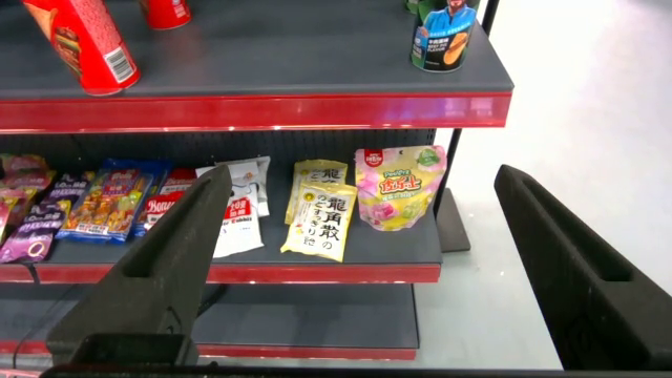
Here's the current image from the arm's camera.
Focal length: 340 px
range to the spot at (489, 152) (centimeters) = 167
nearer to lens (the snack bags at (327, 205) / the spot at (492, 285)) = snack bags at (327, 205)
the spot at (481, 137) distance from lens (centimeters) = 172
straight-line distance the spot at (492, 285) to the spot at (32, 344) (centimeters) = 157
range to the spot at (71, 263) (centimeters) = 74
